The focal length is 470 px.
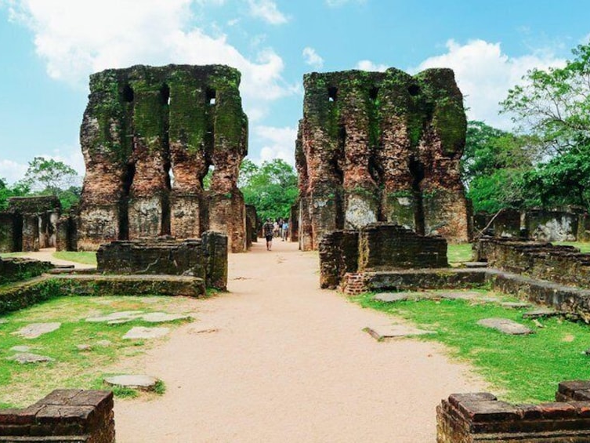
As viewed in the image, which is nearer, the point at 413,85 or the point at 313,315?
the point at 313,315

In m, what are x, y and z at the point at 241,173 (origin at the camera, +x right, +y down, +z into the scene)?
(-6.43, -5.76, 56.85)

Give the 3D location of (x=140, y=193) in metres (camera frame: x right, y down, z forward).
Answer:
(-7.43, -1.36, 22.65)

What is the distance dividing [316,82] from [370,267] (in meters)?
15.3

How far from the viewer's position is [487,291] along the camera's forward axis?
934 cm

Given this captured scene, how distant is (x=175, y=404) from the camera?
3.89 metres

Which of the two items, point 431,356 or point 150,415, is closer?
point 150,415

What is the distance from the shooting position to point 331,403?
12.9ft

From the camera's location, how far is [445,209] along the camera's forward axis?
73.8 feet

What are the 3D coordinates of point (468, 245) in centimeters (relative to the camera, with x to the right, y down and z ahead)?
(787, 106, 2146)

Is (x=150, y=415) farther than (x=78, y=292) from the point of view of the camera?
No

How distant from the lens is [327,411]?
3764 mm

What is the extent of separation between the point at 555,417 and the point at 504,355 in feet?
7.68

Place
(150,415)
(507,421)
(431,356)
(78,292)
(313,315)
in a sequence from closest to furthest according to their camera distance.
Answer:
(507,421) → (150,415) → (431,356) → (313,315) → (78,292)

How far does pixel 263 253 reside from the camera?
21.6 m

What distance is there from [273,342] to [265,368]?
1161 mm

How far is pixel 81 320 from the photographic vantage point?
6.91 metres

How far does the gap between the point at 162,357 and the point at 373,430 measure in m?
2.73

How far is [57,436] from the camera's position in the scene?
2.61 metres

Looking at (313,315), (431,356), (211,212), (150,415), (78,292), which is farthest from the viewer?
(211,212)

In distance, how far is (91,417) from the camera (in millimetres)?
2693

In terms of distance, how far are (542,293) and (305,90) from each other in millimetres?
17925

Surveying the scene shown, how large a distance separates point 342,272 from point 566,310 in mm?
4892
